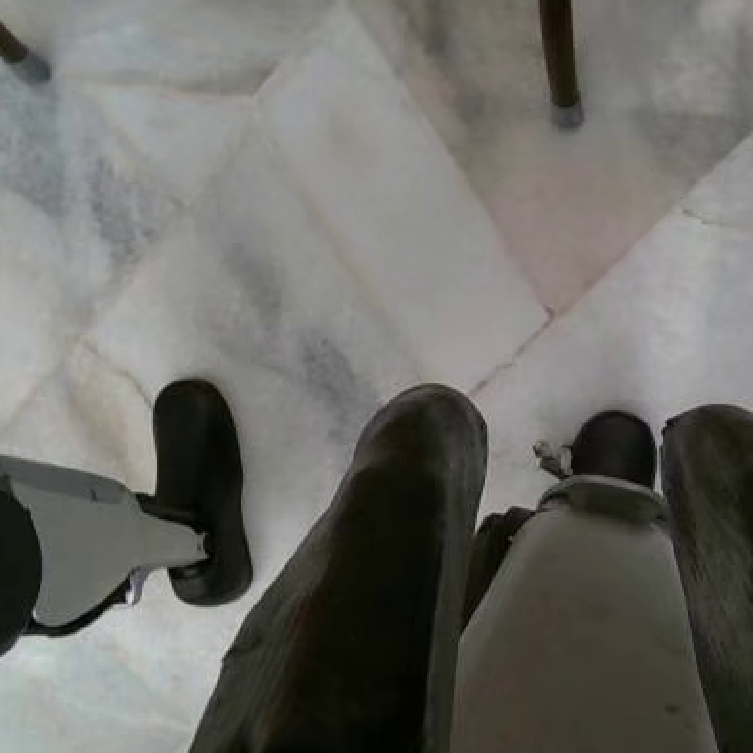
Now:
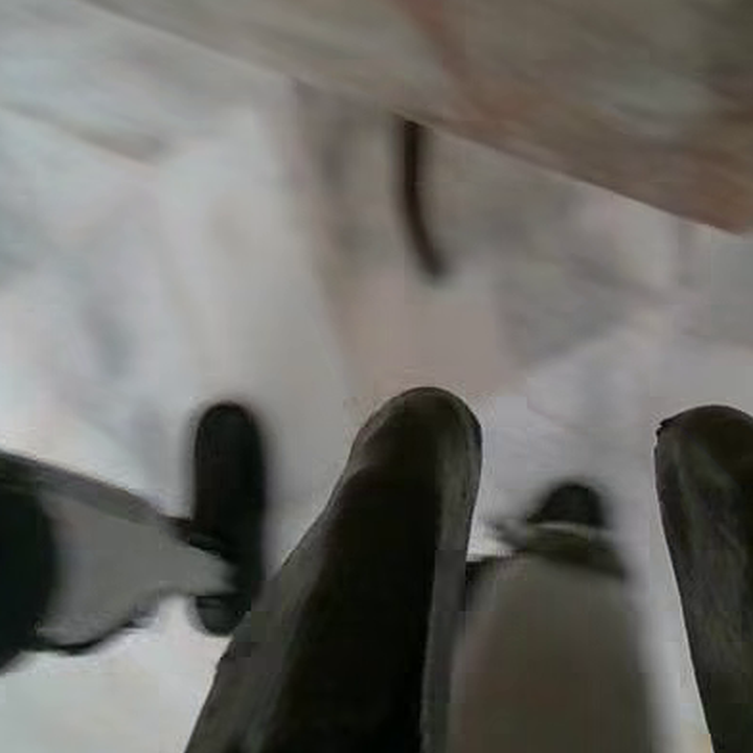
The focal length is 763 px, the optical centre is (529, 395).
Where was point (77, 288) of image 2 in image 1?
[215, 238]
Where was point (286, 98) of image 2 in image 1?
out of view
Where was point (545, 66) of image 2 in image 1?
out of view
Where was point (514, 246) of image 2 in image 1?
[642, 65]
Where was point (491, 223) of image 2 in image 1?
[613, 48]
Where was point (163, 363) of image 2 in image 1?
[319, 286]
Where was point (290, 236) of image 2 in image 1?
[413, 123]
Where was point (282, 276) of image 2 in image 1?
[416, 165]
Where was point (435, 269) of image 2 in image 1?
[571, 112]
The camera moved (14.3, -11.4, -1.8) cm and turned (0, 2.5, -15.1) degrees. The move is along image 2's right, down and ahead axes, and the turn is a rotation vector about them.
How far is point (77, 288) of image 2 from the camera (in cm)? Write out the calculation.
In image 1: (215, 238)
Lens distortion: small
Without the rotation = (215, 238) rotated by (0, -2.5, 15.1) degrees = (229, 153)
Parallax in x = 229 - 77 = 152 px
Pixels from centre = 229 - 529 = -300 px
Depth = (focal length × move right - pixels from centre × move ahead) / parallax = (763 × 14.3 - (-300) × (-1.8)) / 152 = (10910.9 - 540) / 152 = 10370.9 / 152 = 68.2 cm
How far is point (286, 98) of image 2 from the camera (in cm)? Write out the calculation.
In image 1: out of view, so can't triangulate
Depth ≈ 64.6 cm
